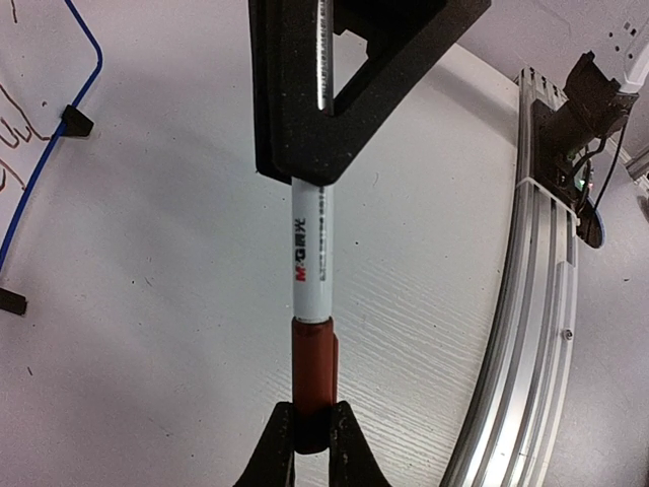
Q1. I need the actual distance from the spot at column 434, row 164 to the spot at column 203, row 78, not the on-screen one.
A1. About 24.7 cm.

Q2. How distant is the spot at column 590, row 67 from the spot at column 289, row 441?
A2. About 45.3 cm.

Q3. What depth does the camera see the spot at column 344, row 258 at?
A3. About 25.6 cm.

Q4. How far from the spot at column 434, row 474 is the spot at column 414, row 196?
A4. About 23.2 cm.

